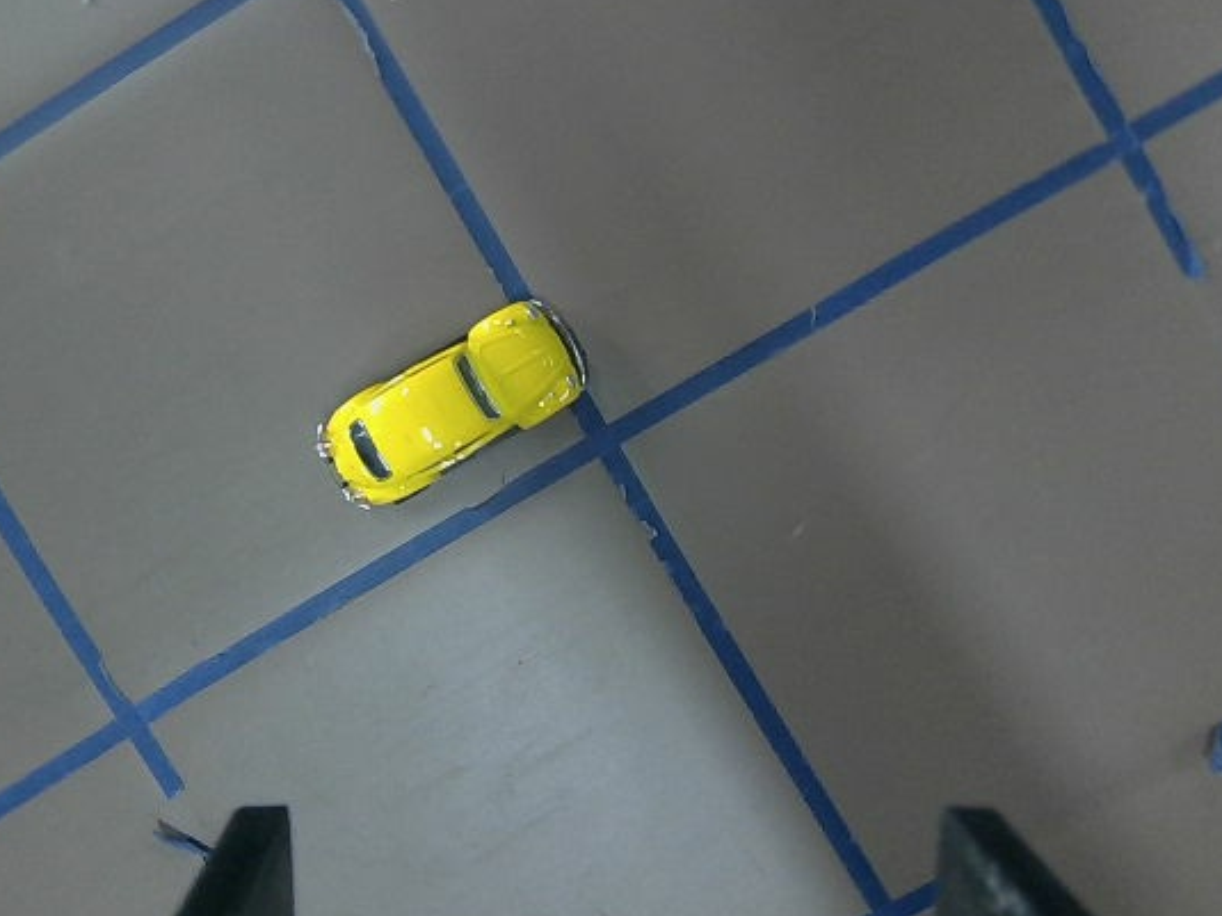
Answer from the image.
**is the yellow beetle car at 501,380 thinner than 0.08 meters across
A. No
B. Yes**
B

